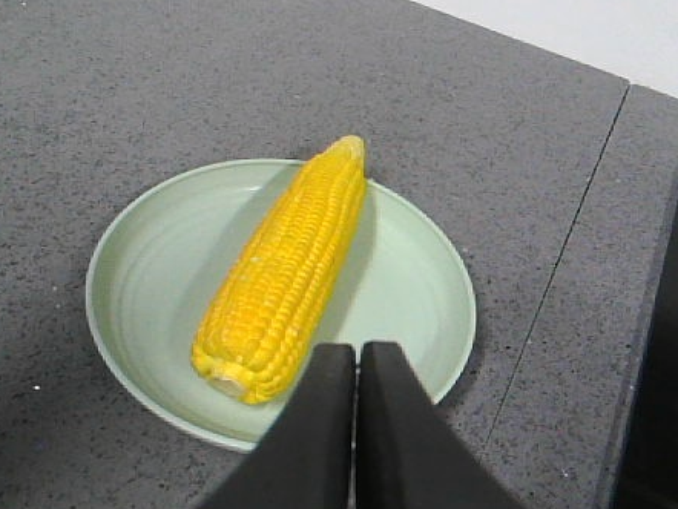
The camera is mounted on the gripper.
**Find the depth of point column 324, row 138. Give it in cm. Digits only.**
52.1

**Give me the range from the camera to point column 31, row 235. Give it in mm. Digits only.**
417

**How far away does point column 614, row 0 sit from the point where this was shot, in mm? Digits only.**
612

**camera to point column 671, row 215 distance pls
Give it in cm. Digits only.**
52.0

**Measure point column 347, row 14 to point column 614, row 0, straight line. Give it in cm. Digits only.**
22.3

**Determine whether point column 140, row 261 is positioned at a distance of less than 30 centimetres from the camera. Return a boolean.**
false

